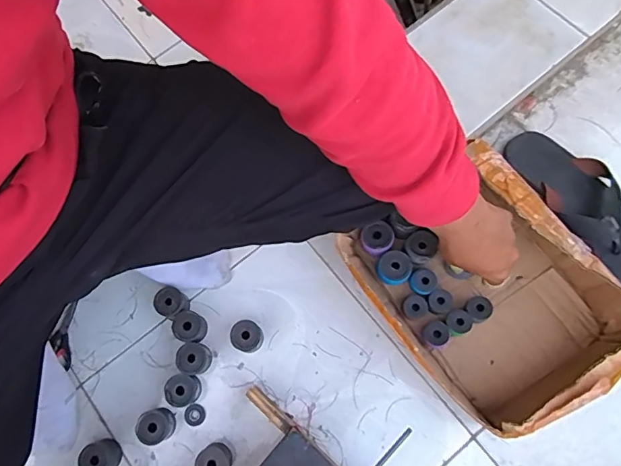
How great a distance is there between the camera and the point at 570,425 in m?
0.711

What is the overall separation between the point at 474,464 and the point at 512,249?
0.315m

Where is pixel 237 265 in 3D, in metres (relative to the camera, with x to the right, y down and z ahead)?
(-0.116, 0.051, 0.753)

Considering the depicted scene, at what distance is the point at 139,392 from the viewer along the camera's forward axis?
2.279 ft

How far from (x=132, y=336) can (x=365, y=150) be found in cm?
51.0

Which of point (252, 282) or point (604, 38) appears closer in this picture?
point (252, 282)

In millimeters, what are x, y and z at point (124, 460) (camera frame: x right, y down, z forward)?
(-265, 323, 669)

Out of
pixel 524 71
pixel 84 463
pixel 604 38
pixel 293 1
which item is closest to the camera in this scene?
pixel 293 1

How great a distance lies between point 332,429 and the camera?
0.692 m

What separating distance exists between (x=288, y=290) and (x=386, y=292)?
14.7 cm

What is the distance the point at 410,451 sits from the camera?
27.26 inches

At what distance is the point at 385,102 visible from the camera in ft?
1.152

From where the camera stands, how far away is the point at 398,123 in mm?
366

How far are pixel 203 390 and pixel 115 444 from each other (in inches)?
5.61

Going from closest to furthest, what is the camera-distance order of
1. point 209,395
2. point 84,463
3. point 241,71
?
point 241,71, point 84,463, point 209,395

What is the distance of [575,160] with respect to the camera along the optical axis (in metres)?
0.794

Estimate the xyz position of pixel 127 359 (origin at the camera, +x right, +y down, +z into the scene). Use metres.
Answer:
(-0.277, 0.190, 0.708)

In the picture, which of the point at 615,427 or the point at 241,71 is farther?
the point at 615,427

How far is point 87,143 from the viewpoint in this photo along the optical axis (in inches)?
15.84

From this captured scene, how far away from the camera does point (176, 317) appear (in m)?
0.681

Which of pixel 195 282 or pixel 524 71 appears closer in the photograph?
pixel 195 282

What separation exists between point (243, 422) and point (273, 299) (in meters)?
0.180

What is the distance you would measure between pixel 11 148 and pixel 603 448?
0.799 metres
